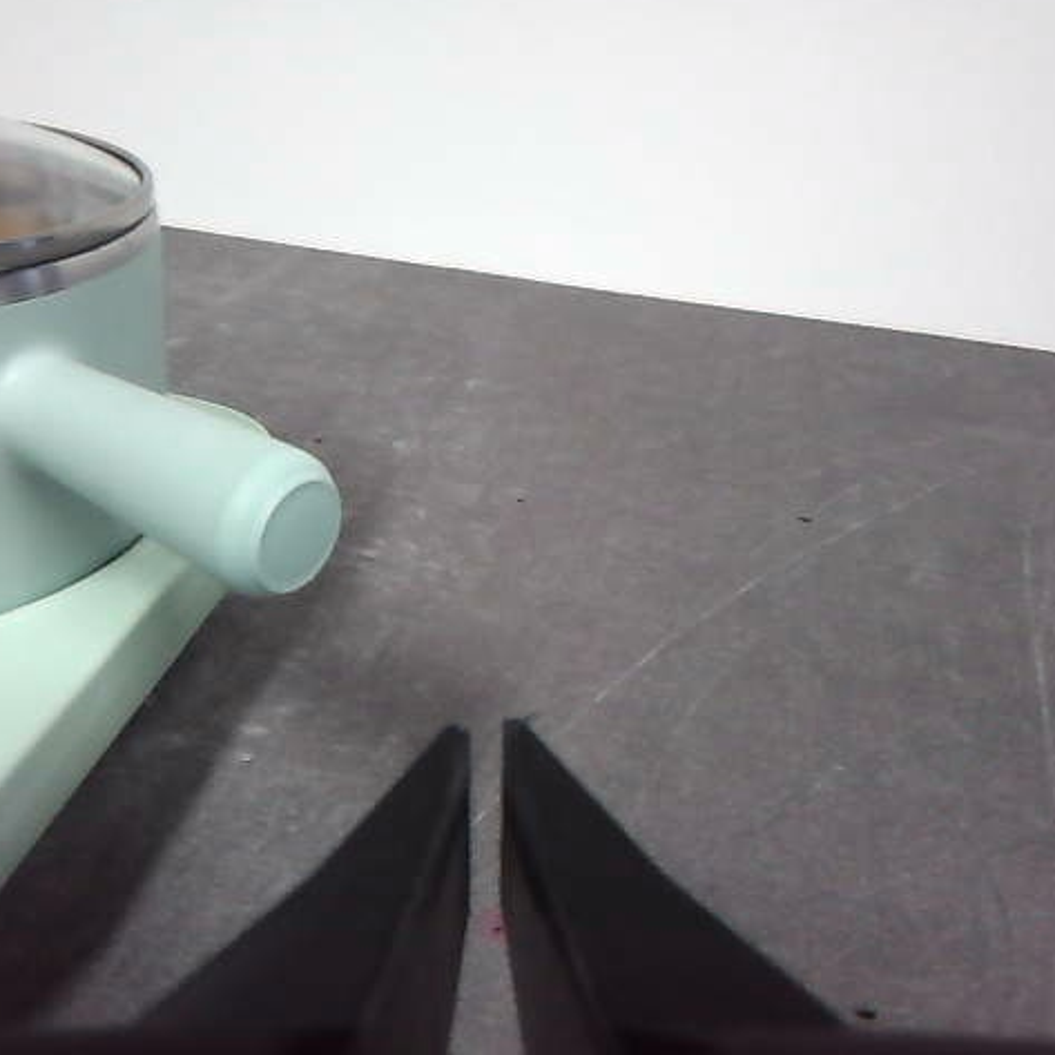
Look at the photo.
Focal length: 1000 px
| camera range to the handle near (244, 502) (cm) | 19 |
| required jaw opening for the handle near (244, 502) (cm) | 3 |
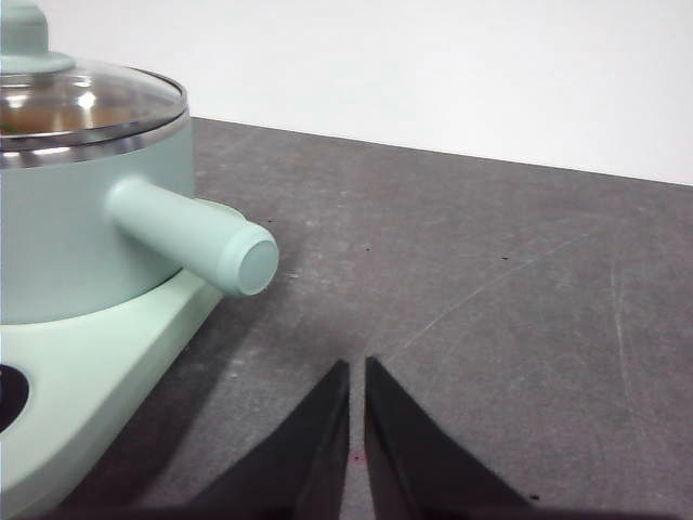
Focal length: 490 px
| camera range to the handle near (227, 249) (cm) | 19 |
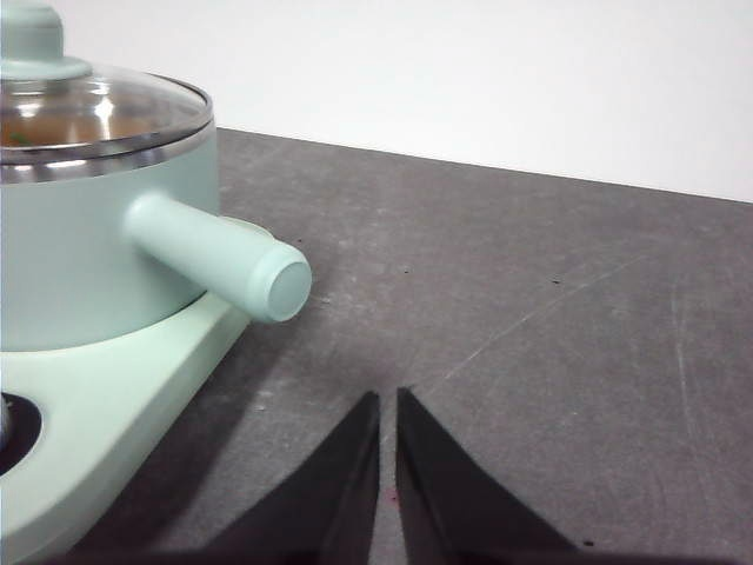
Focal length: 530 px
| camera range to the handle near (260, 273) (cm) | 19 |
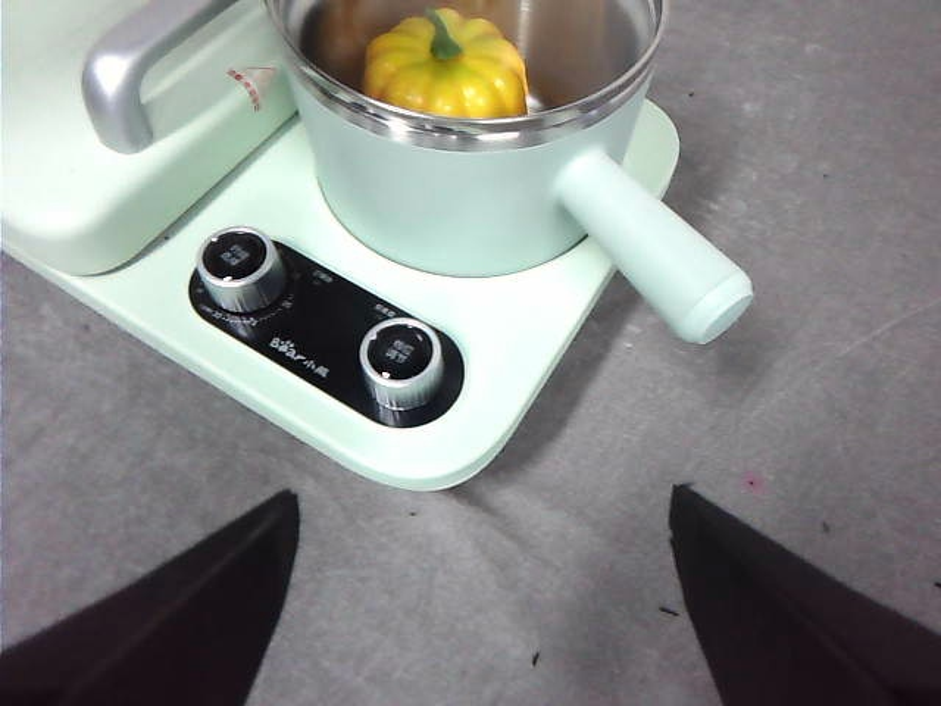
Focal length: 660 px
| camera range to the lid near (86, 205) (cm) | 28 |
